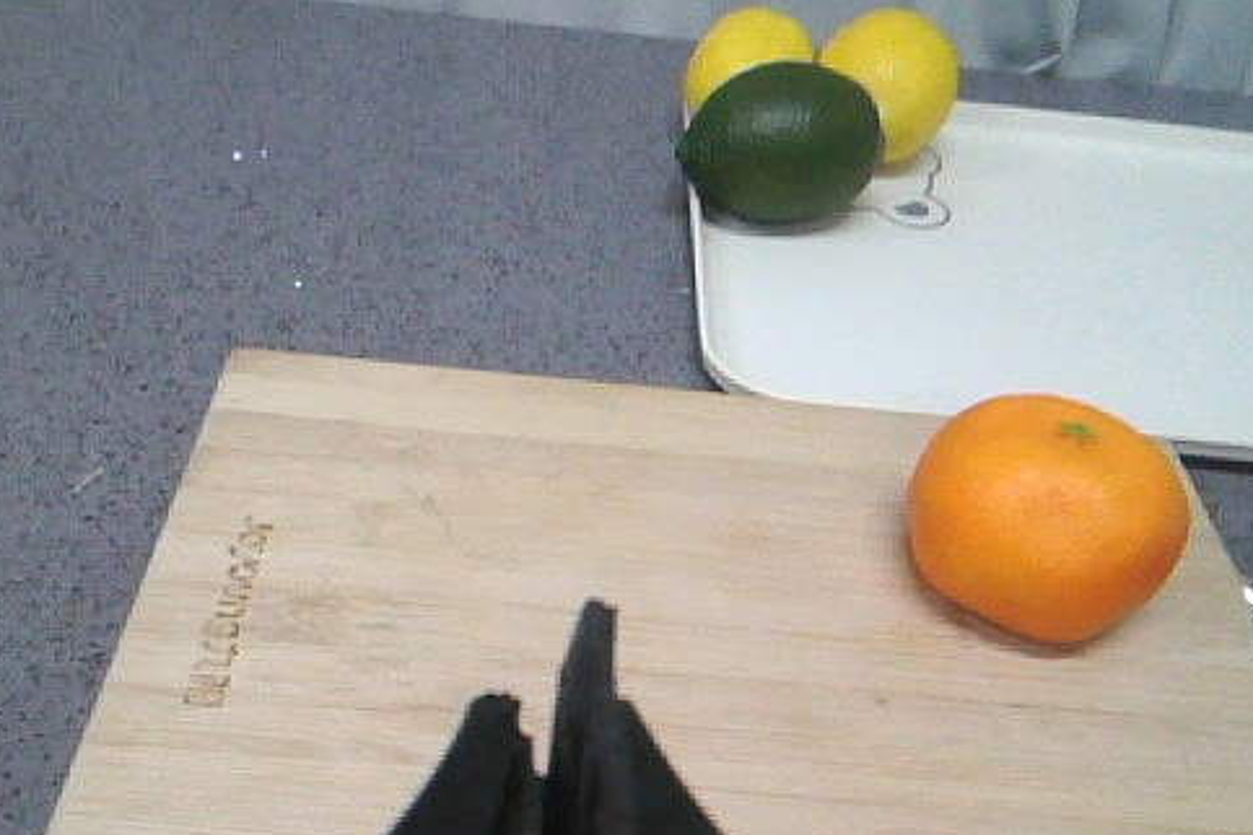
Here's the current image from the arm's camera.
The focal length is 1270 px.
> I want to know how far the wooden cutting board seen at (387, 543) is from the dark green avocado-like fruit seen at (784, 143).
25.8 centimeters.
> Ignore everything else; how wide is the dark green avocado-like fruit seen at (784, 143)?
8.0 centimeters.
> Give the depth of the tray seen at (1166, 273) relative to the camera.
56.6 centimeters.
